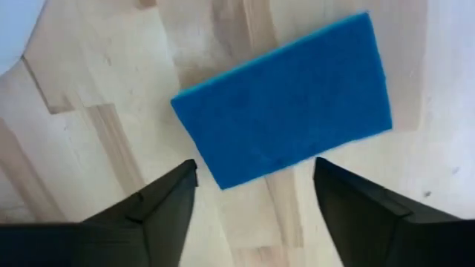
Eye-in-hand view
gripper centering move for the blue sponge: 21mm right; 27mm up
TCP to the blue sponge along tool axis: 23mm
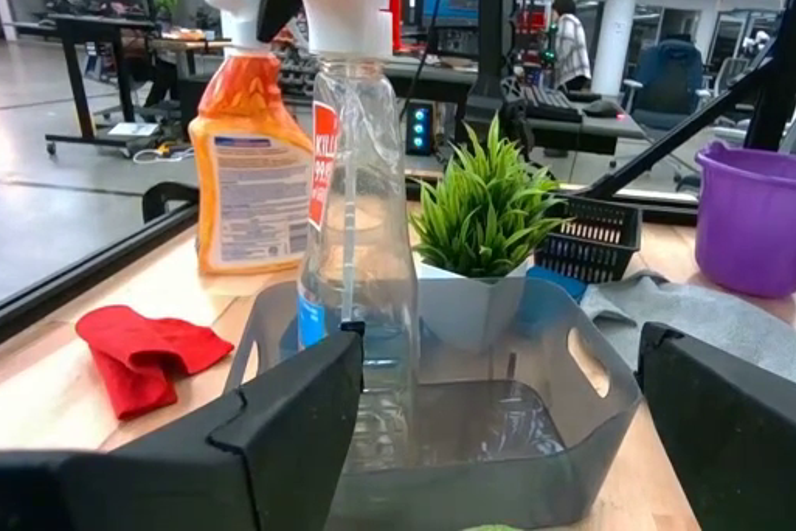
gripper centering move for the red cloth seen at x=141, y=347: 214mm left; 107mm down
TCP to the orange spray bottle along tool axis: 365mm
